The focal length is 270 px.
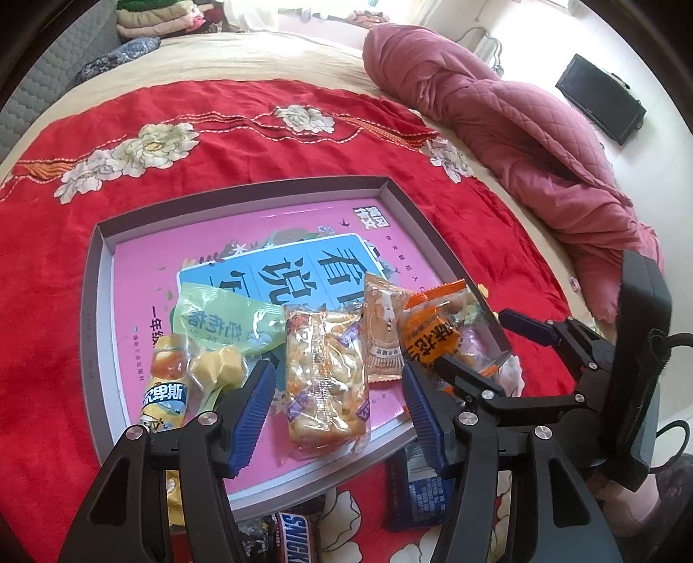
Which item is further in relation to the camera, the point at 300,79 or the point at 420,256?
the point at 300,79

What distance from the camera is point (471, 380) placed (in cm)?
14.4

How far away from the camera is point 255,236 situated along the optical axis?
0.216 meters

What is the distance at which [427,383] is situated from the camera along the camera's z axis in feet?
0.321

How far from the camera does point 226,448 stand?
0.213 ft

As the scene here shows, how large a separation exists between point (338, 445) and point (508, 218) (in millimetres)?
442

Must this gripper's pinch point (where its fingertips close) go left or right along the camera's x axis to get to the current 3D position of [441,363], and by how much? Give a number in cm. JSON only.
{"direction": "right", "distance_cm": 6.7}

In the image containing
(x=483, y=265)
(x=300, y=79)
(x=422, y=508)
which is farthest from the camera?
(x=300, y=79)

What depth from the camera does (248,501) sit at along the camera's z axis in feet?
0.356

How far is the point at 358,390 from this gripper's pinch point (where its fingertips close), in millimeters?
24

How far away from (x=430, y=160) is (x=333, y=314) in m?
0.362

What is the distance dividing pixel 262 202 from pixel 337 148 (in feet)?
0.514

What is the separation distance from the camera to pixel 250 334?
6.46 inches

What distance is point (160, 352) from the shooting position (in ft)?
0.429

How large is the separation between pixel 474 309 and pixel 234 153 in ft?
0.967

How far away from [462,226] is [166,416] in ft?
1.187

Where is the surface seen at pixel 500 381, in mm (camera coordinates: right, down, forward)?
(151, 80, 212)

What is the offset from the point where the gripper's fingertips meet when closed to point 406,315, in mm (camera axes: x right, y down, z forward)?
(46, -21, 55)

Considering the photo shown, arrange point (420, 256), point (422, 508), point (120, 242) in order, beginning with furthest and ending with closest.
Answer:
point (420, 256) > point (120, 242) > point (422, 508)

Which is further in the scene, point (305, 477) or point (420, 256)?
point (420, 256)

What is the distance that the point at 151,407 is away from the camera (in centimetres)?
10.3

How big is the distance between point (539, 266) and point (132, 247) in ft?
1.768

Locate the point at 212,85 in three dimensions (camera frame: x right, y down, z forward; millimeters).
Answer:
(-234, -386, 333)

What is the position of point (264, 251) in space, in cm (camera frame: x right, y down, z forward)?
(-6.2, -3.7, 21.1)

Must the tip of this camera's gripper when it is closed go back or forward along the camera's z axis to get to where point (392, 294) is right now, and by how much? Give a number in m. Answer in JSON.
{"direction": "forward", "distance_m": 0.058}

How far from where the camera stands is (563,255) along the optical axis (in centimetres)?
44.1
